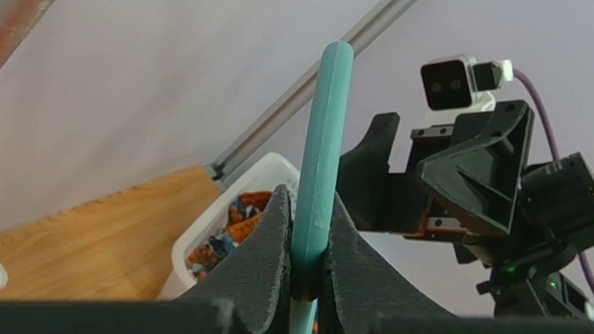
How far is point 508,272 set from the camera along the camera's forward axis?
43.5 centimetres

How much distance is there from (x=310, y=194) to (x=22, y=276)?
0.527 m

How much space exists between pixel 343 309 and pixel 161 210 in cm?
70.8

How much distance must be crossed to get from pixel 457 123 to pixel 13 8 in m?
0.316

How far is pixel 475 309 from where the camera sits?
2.664 feet

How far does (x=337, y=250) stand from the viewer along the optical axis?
10.1cm

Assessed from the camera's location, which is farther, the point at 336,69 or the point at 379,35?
the point at 379,35

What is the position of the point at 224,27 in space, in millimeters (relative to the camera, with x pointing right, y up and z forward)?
(-67, 130, 505)

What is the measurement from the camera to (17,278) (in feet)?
1.790

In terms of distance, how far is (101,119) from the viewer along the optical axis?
498 millimetres

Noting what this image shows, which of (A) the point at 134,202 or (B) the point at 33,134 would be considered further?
(A) the point at 134,202

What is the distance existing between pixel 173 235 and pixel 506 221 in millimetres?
494

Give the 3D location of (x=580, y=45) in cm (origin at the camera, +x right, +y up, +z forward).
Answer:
(37.0, 15.9, 69.5)

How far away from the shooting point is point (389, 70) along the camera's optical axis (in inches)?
31.67

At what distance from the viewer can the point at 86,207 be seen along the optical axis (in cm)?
66.4

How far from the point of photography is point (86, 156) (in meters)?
0.546

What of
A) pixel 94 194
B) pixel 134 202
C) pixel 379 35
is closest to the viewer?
pixel 94 194
